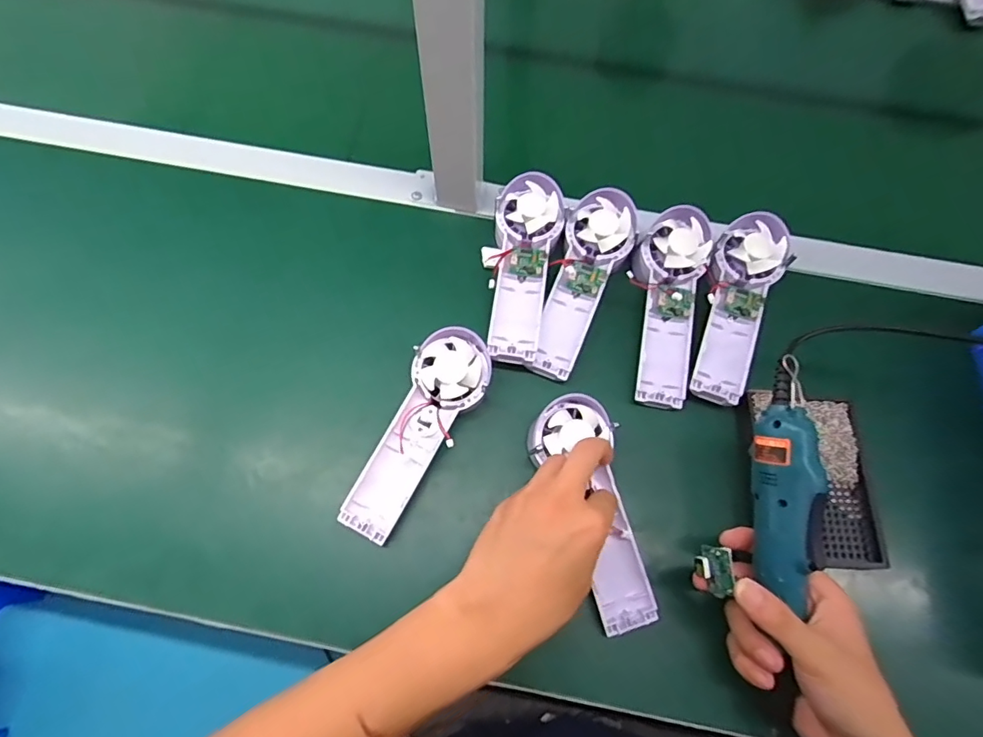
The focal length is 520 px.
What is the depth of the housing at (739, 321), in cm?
46.0
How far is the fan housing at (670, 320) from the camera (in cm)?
46.7
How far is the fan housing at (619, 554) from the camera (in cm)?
40.0
